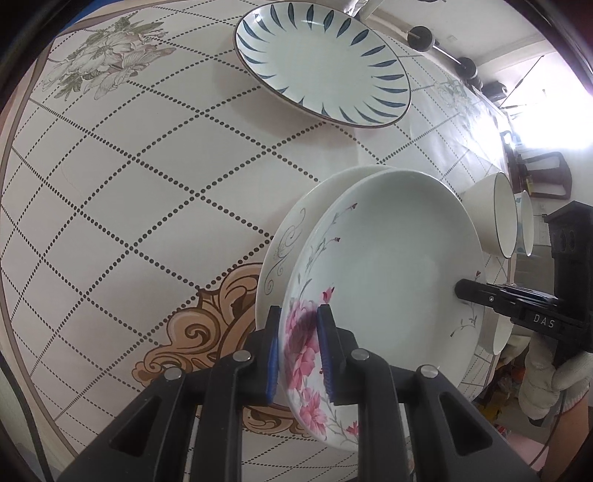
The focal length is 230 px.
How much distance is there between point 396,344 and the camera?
0.537 feet

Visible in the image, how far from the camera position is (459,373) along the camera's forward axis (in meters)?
0.148

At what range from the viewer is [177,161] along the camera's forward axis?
0.447ft

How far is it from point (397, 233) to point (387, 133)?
11.5 cm

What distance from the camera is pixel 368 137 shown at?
18.5cm

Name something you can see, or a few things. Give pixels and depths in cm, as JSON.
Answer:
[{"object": "table", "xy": [148, 204], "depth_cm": 13.2}]

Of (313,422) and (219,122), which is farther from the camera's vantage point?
(219,122)

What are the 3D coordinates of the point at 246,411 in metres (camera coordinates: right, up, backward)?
(-0.045, -0.140, -0.160)

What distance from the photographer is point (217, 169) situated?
0.146 meters

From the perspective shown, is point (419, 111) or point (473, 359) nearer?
point (419, 111)

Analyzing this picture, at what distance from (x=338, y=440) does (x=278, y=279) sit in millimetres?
103

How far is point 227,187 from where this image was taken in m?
0.149

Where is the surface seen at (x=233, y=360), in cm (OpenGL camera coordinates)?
(-2.4, -3.9, -7.4)

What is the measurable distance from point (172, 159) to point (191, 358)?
14.7 centimetres

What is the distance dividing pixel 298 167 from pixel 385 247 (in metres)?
0.087

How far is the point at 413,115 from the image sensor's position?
20.6 cm

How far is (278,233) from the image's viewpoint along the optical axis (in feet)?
0.424

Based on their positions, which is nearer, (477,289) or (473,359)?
(477,289)
